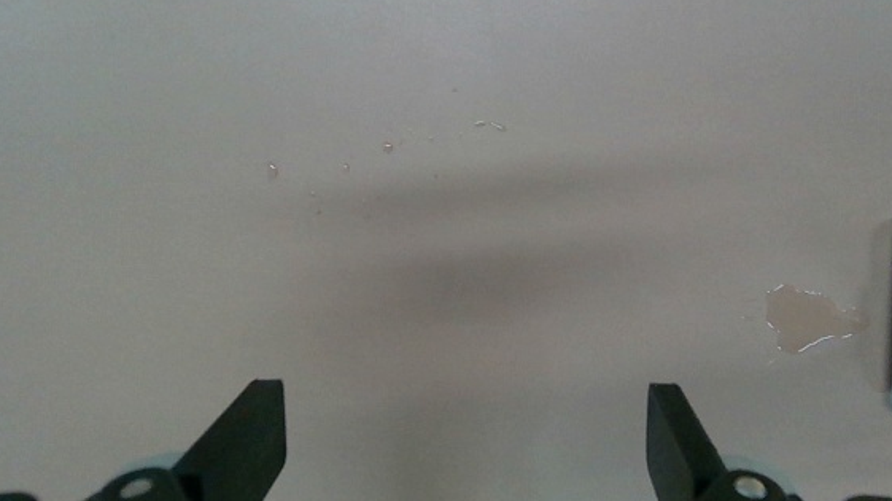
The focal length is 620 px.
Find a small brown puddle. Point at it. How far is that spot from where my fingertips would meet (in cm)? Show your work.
Where the fingertips would meet: pixel (468, 397), depth ≈ 16.4 cm
Small brown puddle: pixel (813, 317), depth ≈ 58.5 cm
Forward = object depth − fingertip depth = 58.5 − 16.4 = 42.1 cm
Right of the fingertips ≈ 30.3 cm
Down from the fingertips ≈ 8.4 cm
Total distance = √(forward² + right² + down²) = √(42.1² + 30.3² + 8.4²) = 52.5 cm
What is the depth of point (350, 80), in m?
0.53
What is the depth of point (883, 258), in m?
0.57
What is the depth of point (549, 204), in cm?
55.8
